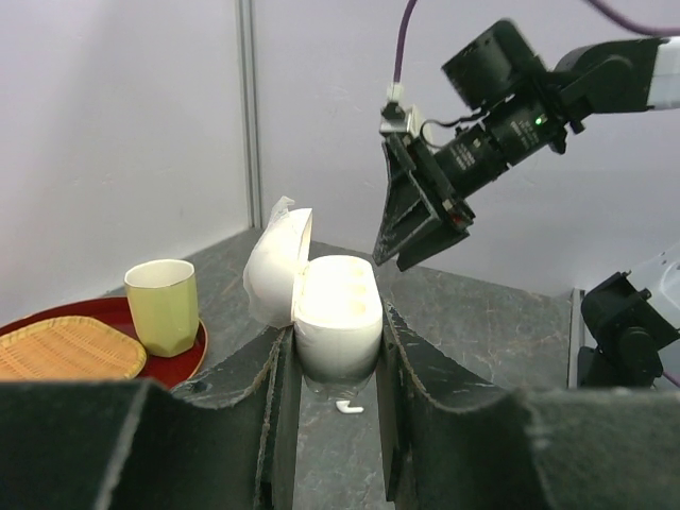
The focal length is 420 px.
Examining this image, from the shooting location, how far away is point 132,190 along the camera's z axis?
2.440 feet

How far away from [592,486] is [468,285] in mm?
775

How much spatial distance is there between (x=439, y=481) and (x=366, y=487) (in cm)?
37.9

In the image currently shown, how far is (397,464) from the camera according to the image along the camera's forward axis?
0.080 m

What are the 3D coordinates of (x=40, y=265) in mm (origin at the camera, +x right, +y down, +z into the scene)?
(-469, 13, 632)

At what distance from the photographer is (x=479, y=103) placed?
32.4cm

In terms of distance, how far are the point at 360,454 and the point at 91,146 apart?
0.618 meters

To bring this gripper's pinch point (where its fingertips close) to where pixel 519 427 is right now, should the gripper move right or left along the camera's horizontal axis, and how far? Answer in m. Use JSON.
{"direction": "right", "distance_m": 0.016}

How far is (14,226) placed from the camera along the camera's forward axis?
589mm

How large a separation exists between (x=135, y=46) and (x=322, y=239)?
521 mm

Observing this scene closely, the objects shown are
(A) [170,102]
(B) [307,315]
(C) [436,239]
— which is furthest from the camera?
(A) [170,102]

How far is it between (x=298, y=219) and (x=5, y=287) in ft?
2.177

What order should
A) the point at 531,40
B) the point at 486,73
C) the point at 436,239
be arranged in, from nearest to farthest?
the point at 486,73, the point at 436,239, the point at 531,40

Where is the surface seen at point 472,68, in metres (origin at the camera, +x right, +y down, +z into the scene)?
(0.096, -0.144, 0.316)

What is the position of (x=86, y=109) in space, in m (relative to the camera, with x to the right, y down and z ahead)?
(-0.406, -0.229, 0.643)

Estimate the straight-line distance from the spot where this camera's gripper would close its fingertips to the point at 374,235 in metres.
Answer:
0.769

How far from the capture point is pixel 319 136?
35.39 inches

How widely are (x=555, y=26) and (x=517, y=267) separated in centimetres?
40.8

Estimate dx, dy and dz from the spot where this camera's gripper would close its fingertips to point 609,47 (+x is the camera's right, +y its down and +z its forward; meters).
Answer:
(0.196, -0.173, 0.155)

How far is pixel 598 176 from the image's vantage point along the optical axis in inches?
26.86

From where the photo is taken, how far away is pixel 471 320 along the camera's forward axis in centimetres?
66.1

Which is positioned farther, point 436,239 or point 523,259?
point 523,259

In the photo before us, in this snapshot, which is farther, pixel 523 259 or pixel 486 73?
pixel 523 259

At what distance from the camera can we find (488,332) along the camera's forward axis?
2.080 feet

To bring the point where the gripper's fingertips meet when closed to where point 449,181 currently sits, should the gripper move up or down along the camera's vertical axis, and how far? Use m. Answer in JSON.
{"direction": "up", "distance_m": 0.085}

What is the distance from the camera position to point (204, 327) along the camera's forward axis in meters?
0.567

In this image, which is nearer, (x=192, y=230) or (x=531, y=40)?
(x=531, y=40)
